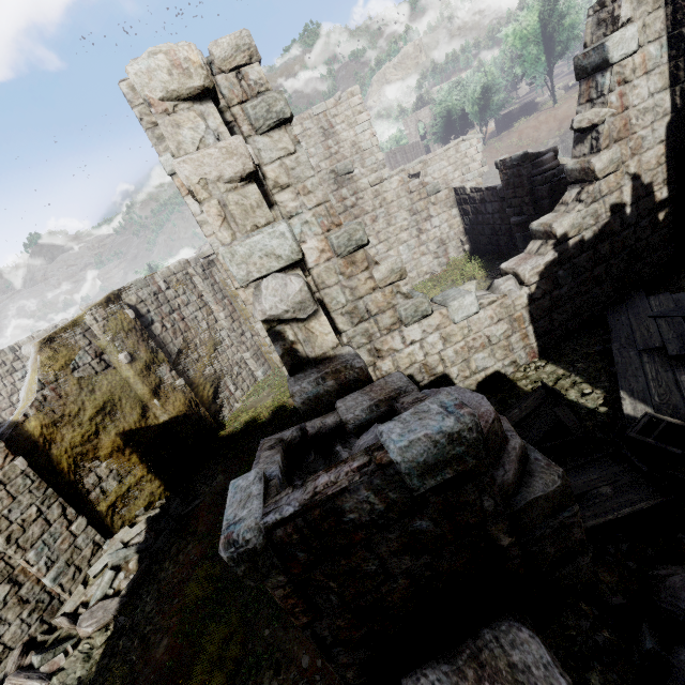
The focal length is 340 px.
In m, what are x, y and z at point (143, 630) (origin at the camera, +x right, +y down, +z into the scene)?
(-4.11, 5.96, 7.08)

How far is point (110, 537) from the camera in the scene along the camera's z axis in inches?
374

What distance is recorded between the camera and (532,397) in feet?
21.9

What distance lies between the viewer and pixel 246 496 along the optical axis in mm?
1779

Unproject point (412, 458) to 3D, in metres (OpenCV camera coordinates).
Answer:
(0.34, 0.55, 1.64)

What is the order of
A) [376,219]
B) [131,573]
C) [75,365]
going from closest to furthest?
[131,573] < [75,365] < [376,219]

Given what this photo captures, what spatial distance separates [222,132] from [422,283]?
12841mm

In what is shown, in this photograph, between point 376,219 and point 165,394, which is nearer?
point 165,394

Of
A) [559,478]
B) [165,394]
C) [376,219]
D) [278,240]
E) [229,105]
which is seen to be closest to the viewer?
[559,478]

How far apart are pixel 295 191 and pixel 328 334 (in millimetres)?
3613

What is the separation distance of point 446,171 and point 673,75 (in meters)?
14.7

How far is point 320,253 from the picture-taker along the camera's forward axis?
21.3 feet

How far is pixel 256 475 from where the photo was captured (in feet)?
6.24

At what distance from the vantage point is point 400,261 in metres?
6.83

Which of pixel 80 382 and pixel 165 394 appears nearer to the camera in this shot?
pixel 80 382

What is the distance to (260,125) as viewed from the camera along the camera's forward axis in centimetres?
566

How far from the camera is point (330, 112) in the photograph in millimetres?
18219

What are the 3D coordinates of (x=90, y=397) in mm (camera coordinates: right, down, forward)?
(-7250, 1585, 9852)

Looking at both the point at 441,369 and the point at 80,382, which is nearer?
the point at 441,369

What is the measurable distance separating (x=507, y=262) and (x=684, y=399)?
412cm

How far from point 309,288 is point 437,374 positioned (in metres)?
5.04

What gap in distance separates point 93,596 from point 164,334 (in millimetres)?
7747

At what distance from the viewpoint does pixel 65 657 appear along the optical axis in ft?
23.5
